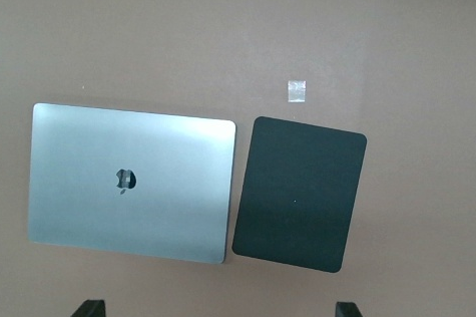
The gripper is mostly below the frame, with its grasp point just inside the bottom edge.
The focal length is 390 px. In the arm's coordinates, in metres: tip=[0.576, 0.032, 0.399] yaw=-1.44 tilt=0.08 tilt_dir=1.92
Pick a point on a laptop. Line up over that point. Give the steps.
Laptop: pixel (130, 182)
Spot straight below the gripper: (261, 177)
Offset right in the image ~ -0.190 m
Offset up in the image ~ -0.004 m
Image right, in the arm's axes = (cos(yaw), sin(yaw)) = (cos(-1.44), sin(-1.44)) = (0.130, -0.991)
Image up, in the arm's axes = (-sin(yaw), cos(yaw)) = (0.991, 0.130)
Move = offset right * image right + offset up * image up = -0.190 * (0.130, -0.991) + (-0.004) * (0.991, 0.130) = (-0.029, 0.188) m
Target = tip + move = (0.576, 0.032) + (-0.029, 0.188) = (0.547, 0.220) m
Distance to move = sqrt((-0.029)**2 + 0.188**2) = 0.190 m
Already lined up (within 0.02 m)? 0.190 >= 0.02, so no
